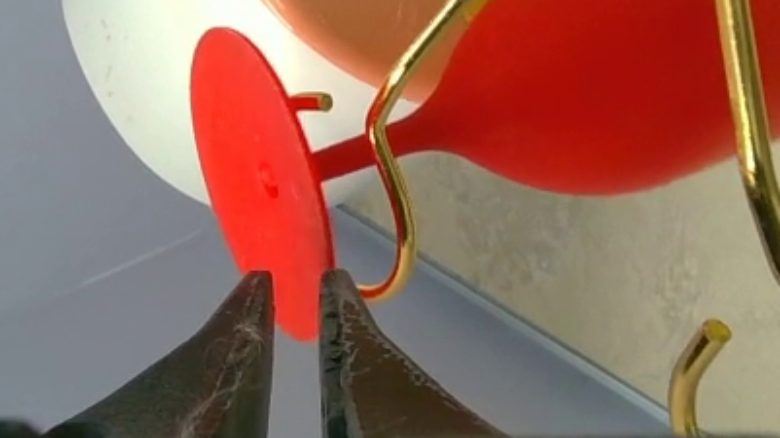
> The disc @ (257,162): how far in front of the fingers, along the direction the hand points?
2.8 centimetres in the pointing direction.
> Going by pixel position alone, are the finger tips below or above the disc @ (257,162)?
The finger tips appear below the disc @ (257,162) in the picture.
